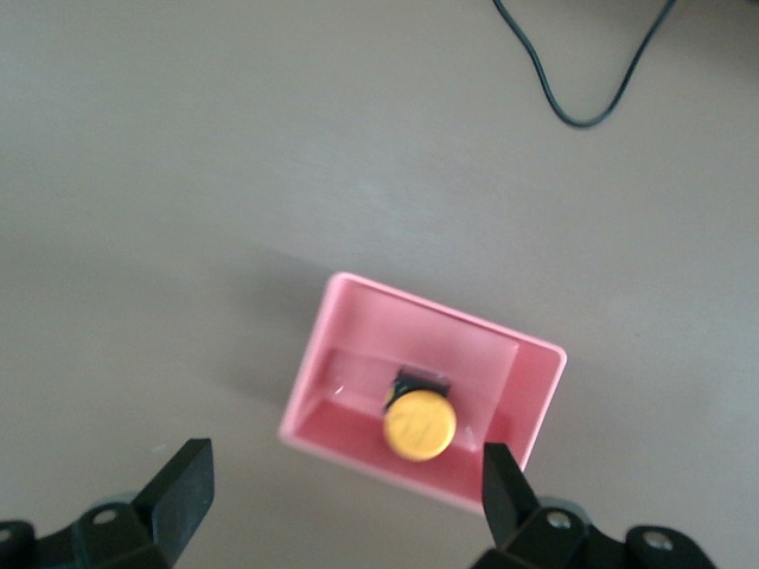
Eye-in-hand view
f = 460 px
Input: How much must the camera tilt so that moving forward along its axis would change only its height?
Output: about 5°
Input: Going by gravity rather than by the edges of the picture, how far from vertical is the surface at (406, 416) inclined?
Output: about 85°
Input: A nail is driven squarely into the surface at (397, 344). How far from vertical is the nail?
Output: about 1°
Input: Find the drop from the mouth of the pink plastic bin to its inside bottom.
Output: about 3 in
